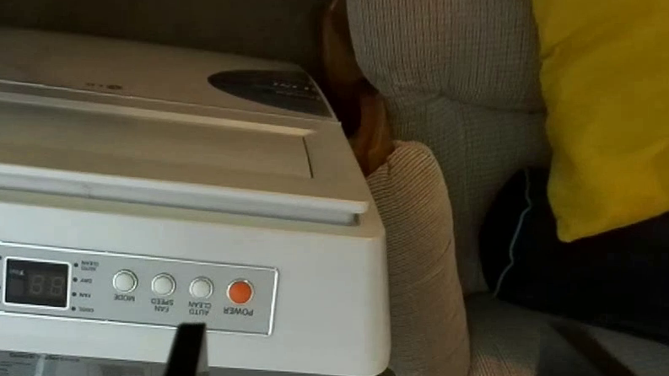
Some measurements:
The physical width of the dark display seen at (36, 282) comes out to 4.0 centimetres.
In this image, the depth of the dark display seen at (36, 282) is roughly 41.0 centimetres.
